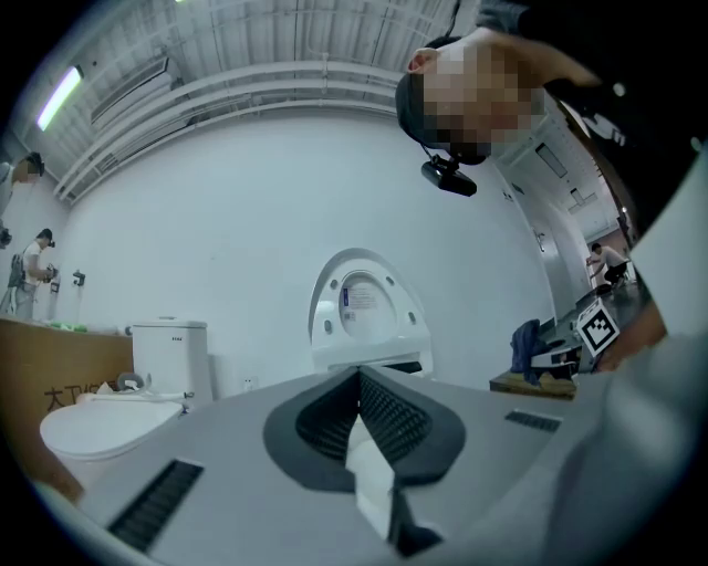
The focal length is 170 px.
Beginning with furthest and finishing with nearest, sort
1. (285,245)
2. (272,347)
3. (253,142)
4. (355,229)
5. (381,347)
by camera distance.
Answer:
(253,142) → (355,229) → (285,245) → (272,347) → (381,347)

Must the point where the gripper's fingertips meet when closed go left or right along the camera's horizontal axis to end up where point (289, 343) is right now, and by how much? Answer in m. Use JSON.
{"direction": "left", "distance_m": 0.266}

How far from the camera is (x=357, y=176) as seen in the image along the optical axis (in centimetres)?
93.6

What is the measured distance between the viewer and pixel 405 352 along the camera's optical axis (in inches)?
19.69

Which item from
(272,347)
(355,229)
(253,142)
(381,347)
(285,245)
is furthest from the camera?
(253,142)

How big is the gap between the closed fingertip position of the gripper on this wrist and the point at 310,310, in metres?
0.437

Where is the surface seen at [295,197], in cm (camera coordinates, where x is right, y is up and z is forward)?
(-31.4, 47.4, 81.9)

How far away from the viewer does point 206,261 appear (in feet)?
2.121

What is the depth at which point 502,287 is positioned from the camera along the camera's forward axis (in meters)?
0.925

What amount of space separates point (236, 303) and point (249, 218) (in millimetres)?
440

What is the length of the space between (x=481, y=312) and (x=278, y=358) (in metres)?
1.093

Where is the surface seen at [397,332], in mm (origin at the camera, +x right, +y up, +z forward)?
(143, -156, 516)

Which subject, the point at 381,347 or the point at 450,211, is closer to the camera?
the point at 381,347

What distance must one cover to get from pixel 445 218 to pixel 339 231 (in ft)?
2.361

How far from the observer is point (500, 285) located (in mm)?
925

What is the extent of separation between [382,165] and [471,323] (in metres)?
1.169

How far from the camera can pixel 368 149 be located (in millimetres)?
1042

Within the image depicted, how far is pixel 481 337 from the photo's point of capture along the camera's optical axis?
2.601 feet

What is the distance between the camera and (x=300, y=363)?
23.94 inches

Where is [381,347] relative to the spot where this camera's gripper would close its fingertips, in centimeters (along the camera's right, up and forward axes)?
(7.6, -14.1, 37.5)

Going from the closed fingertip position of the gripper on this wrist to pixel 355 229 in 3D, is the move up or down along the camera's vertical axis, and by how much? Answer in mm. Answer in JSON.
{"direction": "up", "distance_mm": 333}

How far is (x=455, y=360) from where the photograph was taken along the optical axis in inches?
28.72

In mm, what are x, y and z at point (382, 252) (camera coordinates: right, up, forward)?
(143, 158, 812)

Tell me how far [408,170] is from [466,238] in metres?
0.634

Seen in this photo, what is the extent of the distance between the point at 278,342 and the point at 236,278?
1.133 feet

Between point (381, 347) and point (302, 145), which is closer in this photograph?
point (381, 347)

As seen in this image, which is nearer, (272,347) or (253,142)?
(272,347)
